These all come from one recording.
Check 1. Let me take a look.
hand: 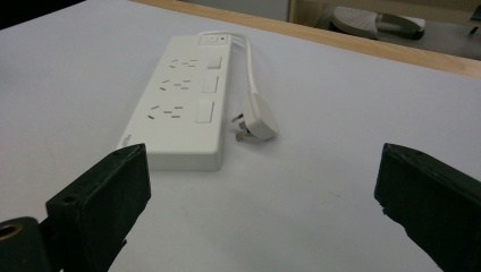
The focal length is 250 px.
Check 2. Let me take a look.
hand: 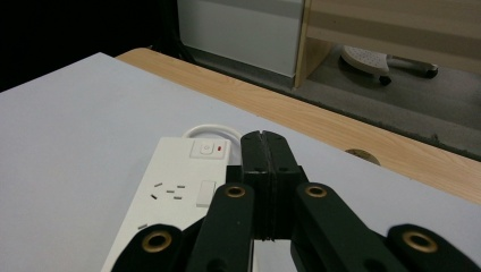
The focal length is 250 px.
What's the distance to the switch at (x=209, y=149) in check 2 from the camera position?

Approximately 27.4 cm

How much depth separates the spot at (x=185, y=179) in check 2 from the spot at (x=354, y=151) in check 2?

Approximately 8.4 cm

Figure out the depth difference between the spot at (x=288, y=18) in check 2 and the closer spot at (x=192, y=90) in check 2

Approximately 88.8 cm

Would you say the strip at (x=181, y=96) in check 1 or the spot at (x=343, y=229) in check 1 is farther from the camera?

The strip at (x=181, y=96) in check 1

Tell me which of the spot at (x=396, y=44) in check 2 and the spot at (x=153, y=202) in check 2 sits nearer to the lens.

The spot at (x=153, y=202) in check 2

